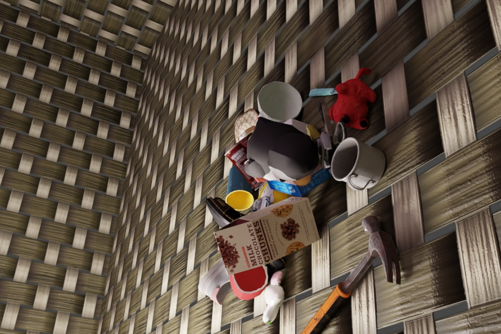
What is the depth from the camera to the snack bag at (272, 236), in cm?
106.9
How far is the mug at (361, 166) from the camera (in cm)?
96.6
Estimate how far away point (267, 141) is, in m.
1.200
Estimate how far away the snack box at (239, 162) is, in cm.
131.0
